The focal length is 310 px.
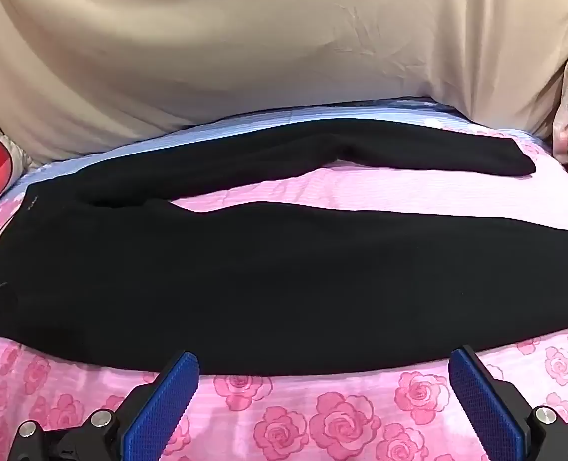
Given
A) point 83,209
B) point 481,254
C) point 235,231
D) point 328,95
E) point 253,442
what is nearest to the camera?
point 253,442

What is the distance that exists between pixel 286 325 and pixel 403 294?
81 millimetres

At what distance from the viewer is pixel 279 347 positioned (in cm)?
17.9

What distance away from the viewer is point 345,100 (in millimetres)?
524

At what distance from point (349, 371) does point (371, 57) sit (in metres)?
0.460

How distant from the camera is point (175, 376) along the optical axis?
93 millimetres

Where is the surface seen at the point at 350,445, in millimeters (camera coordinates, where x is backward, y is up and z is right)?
(-131, -112, 32)

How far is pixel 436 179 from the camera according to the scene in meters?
0.344

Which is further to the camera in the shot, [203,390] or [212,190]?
[212,190]

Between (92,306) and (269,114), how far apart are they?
443 millimetres

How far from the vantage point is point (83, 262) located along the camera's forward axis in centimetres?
26.4

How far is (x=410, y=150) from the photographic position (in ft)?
1.226

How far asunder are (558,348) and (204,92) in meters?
0.565

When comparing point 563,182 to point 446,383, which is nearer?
point 446,383

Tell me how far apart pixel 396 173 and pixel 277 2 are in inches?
11.77

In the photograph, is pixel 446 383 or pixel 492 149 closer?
pixel 446 383

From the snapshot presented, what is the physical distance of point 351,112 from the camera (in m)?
0.526

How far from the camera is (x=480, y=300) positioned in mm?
183

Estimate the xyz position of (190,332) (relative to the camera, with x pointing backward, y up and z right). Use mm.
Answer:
(-191, -65, -63)

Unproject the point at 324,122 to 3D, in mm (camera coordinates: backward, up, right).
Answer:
(-429, 158, 55)

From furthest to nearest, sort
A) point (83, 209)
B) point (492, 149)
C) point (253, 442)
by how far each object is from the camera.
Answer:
1. point (492, 149)
2. point (83, 209)
3. point (253, 442)

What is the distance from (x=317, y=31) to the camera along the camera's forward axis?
39.0 centimetres

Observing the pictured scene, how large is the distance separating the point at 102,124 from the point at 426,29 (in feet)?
2.000
